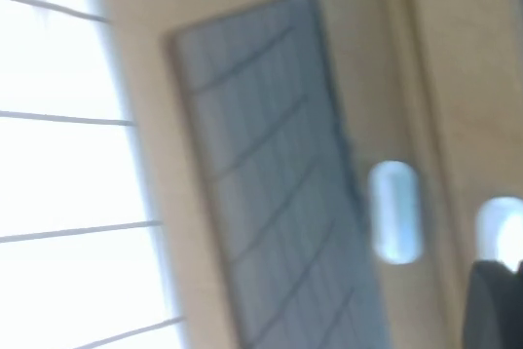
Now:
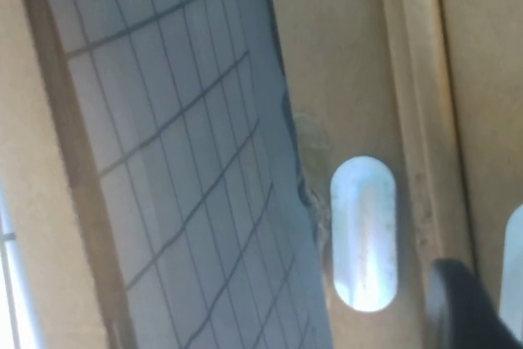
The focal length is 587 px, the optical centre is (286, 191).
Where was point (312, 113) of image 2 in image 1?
[360, 133]
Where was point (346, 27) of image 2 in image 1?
[381, 79]
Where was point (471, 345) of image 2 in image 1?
on the gripper
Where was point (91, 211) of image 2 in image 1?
[213, 204]
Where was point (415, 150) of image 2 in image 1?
[426, 155]
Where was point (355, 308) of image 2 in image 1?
[391, 261]
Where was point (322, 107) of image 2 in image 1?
[367, 129]
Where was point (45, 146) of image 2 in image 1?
[184, 161]
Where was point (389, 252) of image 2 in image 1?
[412, 222]
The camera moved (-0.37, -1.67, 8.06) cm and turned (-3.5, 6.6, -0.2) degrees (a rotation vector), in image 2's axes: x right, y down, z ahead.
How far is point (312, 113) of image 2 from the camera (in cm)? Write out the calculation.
Match in image 1: (360, 133)
Lens distortion: small
With the camera's turn undone = (360, 133) rotated by (3.5, -6.6, 0.2) degrees = (293, 97)
Shift in x = 293 - 312 = -19 px
Pixels from centre = 293 - 286 = 7 px
Depth = (focal length · move right - pixels from centre · move ahead) / shift = (587 · (-0.37) - 7 · 8.06) / (-19) = (-217.19 - 56.42) / (-19) = -273.61 / (-19) = 14.4 cm
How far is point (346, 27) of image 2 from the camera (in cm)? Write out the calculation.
Match in image 1: (381, 79)
Lens distortion: small
With the camera's turn undone = (381, 79) rotated by (3.5, -6.6, 0.2) degrees = (314, 43)
Shift in x = 314 - 346 = -32 px
Pixels from centre = 314 - 286 = 28 px
Depth = (focal length · move right - pixels from centre · move ahead) / shift = (587 · (-0.37) - 28 · 8.06) / (-32) = (-217.19 - 225.68) / (-32) = -442.87 / (-32) = 13.8 cm
